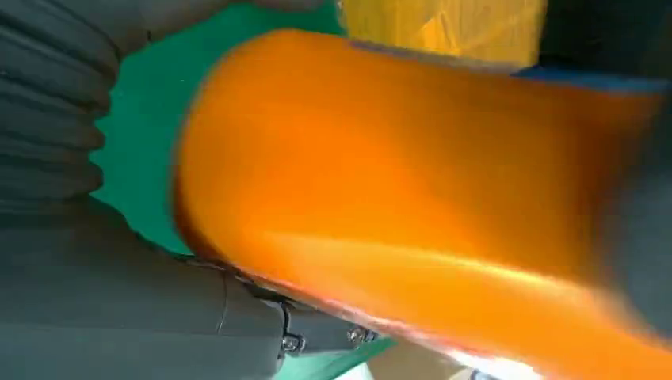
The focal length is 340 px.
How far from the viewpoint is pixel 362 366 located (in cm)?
76.4
